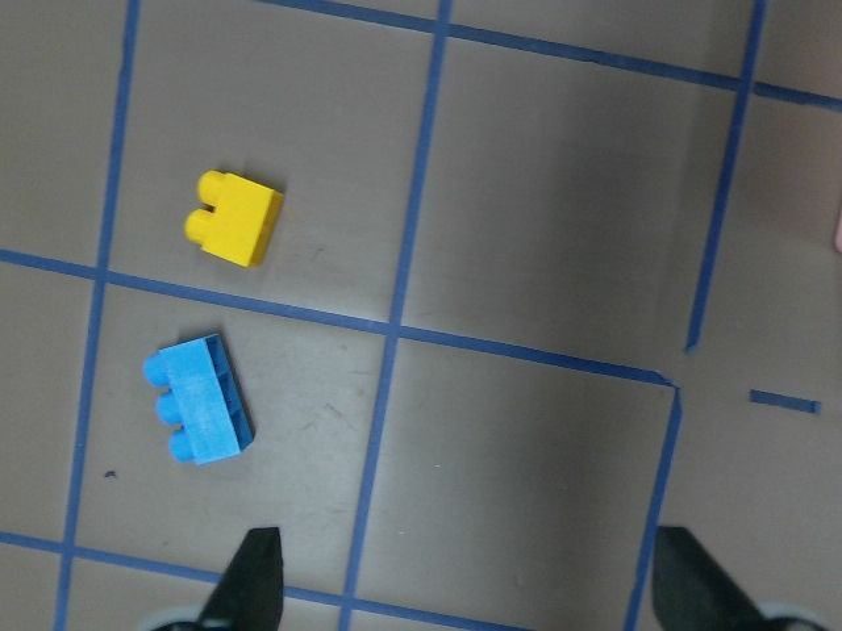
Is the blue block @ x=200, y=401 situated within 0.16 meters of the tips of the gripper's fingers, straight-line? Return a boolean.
False
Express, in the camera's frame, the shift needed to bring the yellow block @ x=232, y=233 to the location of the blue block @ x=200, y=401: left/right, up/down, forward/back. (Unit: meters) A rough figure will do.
0.03 meters left, then 0.13 meters down, then 0.01 meters forward.
